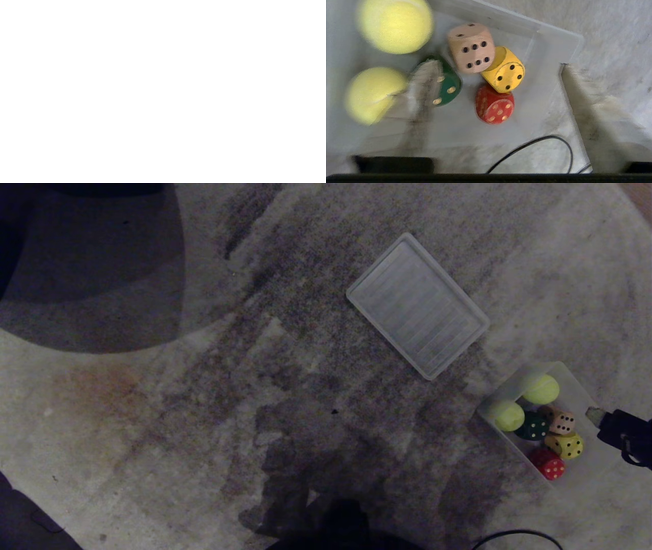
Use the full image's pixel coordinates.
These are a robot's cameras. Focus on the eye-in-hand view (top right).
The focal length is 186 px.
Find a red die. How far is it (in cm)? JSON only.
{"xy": [494, 106], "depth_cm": 25.9}
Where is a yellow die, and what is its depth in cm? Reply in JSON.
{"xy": [505, 71], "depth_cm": 23.4}
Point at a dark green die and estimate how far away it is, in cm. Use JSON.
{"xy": [448, 86], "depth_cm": 21.2}
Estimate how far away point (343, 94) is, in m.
0.188
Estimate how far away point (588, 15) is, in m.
0.320
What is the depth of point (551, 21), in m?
0.296
